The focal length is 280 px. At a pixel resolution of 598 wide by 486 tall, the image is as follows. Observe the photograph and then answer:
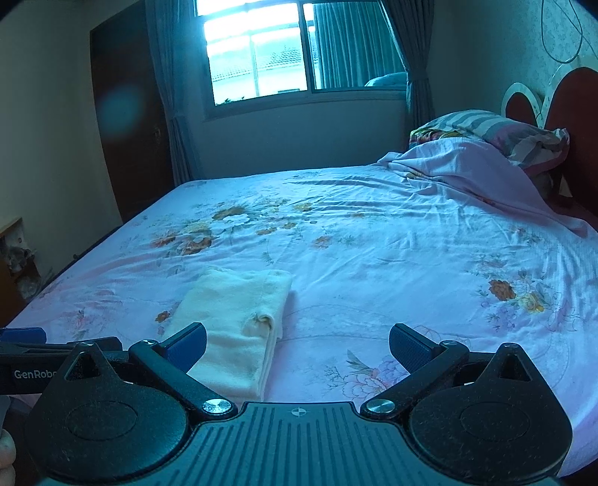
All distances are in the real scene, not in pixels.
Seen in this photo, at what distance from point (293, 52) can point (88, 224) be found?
247.6 cm

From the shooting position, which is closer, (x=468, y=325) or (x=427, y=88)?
(x=468, y=325)

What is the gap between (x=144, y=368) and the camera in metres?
0.071

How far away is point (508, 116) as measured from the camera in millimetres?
1060

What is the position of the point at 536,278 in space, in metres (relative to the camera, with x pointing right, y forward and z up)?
(0.519, 0.441, -0.043)

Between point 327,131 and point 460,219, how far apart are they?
1550 mm

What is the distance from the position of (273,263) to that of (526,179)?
889 mm

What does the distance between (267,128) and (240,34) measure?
95.7 centimetres

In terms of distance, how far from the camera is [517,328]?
0.350 m

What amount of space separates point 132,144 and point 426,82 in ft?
8.532

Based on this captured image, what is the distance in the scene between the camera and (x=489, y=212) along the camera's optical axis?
726 millimetres

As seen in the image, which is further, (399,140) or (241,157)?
(241,157)

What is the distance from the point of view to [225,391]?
0.319m

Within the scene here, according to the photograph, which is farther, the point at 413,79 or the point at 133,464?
the point at 413,79

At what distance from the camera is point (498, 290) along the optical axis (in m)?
0.436

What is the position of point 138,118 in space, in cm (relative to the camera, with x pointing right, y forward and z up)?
(-148.0, 201.9, 128.9)

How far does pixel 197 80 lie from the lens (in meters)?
1.869

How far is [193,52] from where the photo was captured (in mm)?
1736

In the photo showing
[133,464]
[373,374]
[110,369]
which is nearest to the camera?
[133,464]

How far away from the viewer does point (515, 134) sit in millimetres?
723

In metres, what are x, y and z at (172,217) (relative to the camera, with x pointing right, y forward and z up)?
(-0.512, 1.038, 0.164)

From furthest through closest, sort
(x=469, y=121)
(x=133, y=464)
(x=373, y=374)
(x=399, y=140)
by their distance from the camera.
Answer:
(x=399, y=140)
(x=469, y=121)
(x=373, y=374)
(x=133, y=464)

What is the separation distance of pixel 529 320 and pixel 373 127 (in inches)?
75.50
